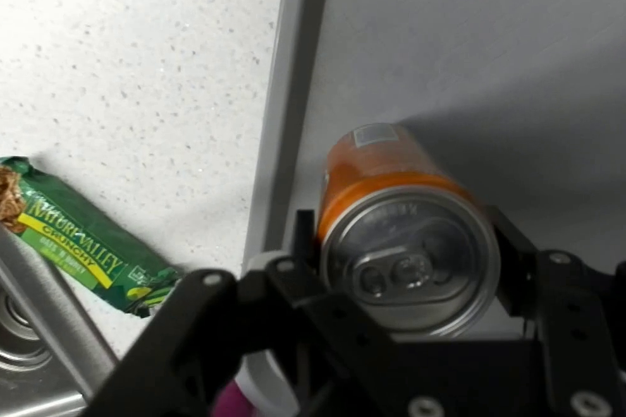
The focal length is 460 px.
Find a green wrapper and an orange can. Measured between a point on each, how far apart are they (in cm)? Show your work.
Green wrapper: at (41, 209), depth ≈ 26.5 cm
Orange can: at (406, 235), depth ≈ 14.0 cm
Difference across the image ≈ 18.2 cm
Depth difference = 26.5 - 14.0 = 12.5 cm
Distance = √(difference across the image² + depth difference²) = √(18.2² + 12.5²) = 22.1 cm
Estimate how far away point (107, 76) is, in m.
0.26
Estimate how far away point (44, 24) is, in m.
0.26
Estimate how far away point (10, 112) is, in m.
0.28
